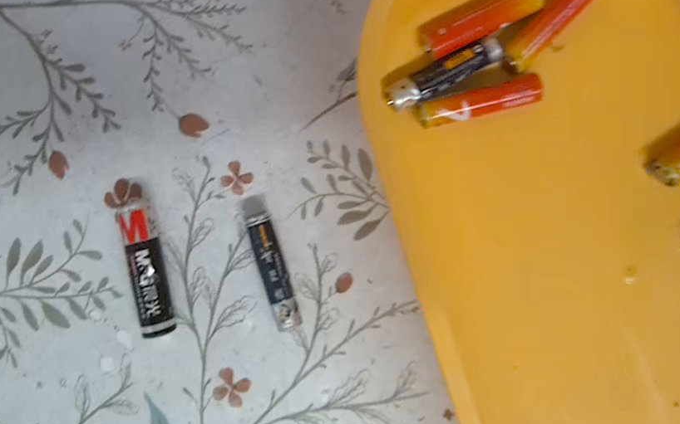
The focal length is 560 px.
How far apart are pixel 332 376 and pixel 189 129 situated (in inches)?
4.18

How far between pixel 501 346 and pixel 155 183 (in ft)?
0.466

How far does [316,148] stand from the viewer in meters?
0.221

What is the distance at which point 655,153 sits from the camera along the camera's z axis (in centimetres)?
21.7

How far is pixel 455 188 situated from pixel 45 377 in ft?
0.572

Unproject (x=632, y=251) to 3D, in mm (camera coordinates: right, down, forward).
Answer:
(101, 12, 217)

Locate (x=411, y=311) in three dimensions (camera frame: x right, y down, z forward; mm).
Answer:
(25, 35, 225)

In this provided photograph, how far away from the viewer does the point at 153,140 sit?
8.51 inches

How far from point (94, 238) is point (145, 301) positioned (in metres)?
0.035

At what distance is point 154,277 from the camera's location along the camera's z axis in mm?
207

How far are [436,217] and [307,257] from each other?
0.167 feet

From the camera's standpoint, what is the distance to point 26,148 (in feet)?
0.697

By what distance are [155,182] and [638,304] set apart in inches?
7.19

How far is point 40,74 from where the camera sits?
21.1 cm

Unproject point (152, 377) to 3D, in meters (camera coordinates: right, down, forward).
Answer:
(-0.076, 0.061, 0.220)

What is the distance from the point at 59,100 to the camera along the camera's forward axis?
0.695ft

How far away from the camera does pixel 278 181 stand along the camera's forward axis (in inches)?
8.68

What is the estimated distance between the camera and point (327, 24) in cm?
21.8
